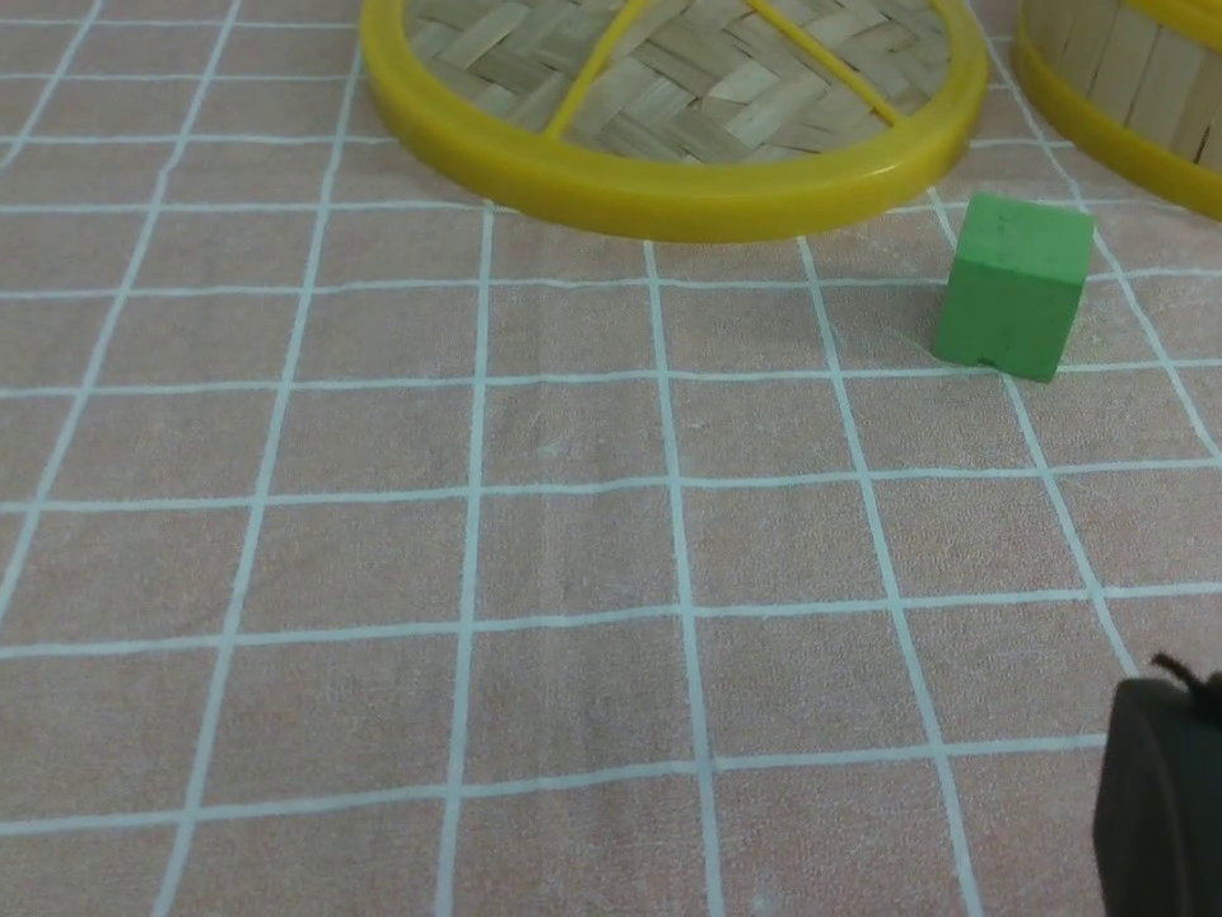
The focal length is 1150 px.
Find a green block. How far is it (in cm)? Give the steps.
Pixel: (1013, 301)
Opposite edges: (994, 369), (1036, 203)
Apparent span = sqrt((1036 - 994)^2 + (369 - 203)^2) = 171 px
Physical span: about 4.7 cm
Distance from the camera = focal length * physical span / apparent span = 1150 * 4.7 / 171 = 31.6 cm
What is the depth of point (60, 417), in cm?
28.1
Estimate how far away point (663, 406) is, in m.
0.302
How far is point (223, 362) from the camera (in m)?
0.299
